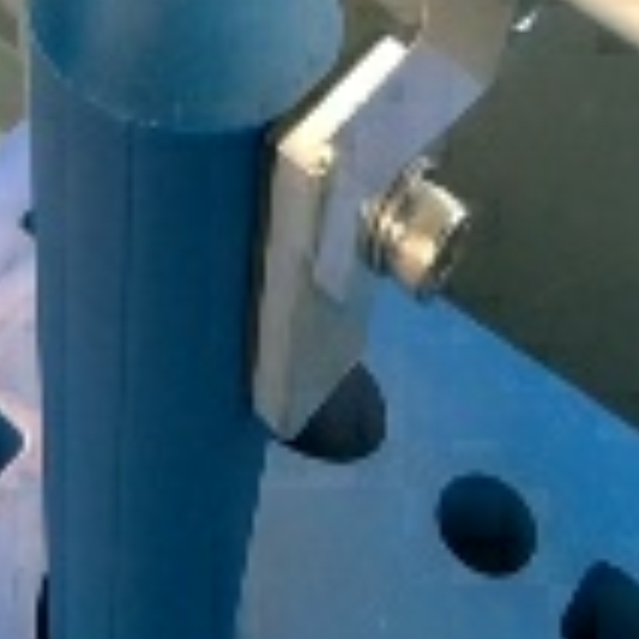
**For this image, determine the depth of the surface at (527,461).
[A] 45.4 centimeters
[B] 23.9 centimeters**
B

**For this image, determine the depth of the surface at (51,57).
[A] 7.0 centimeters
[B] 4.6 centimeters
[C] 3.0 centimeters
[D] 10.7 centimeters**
D

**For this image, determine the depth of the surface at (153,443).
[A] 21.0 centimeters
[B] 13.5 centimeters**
B

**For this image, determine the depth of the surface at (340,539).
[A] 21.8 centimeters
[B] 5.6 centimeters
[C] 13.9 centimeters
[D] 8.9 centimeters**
A

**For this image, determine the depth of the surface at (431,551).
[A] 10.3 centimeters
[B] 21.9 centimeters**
B

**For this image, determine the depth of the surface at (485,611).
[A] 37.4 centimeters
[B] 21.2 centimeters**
B

